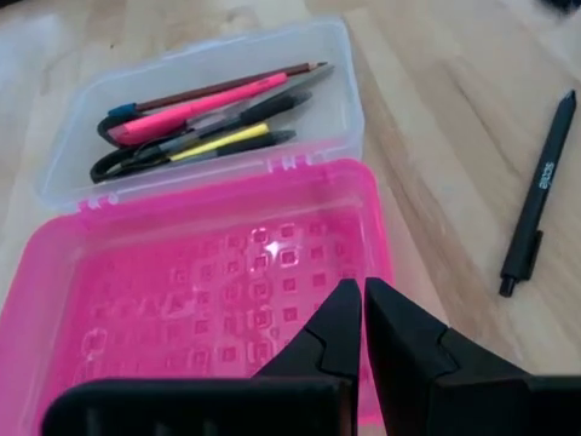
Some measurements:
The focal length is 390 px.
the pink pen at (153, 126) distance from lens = 29.1 centimeters
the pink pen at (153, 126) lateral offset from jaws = Left by 13.7 centimeters
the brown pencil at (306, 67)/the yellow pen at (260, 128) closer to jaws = The yellow pen
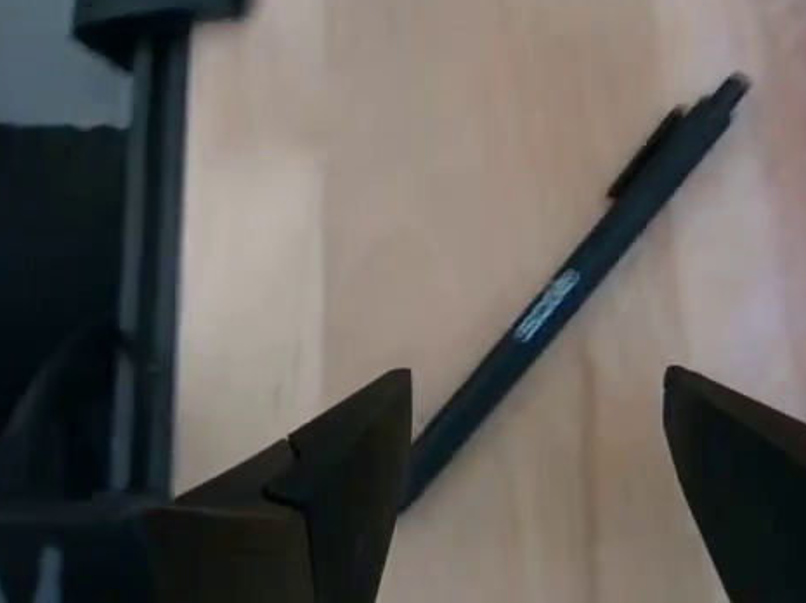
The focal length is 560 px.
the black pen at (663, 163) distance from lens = 13.1 centimeters
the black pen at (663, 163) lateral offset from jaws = Right by 3.1 centimeters
